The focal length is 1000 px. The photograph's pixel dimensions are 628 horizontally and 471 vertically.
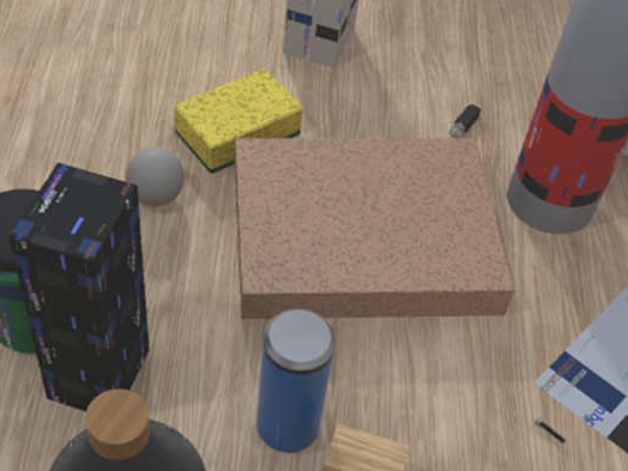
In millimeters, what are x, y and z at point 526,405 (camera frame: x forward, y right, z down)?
(866, 182, 146)

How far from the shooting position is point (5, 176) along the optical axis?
38.65 inches

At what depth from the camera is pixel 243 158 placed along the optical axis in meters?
0.971

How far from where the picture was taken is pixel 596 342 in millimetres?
915

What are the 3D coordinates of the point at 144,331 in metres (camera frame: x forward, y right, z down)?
(0.832, -0.142, 0.080)

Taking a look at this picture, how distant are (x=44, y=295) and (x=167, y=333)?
0.621 feet

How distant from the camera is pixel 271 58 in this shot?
1129 mm

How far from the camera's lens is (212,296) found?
2.987 ft

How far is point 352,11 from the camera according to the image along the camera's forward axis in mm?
1128

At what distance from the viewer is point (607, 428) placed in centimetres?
85.8

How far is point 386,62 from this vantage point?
114.0 centimetres

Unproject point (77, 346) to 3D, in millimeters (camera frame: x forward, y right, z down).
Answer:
(747, -178, 84)

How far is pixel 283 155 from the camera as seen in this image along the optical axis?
979 mm

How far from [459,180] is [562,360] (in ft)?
0.650
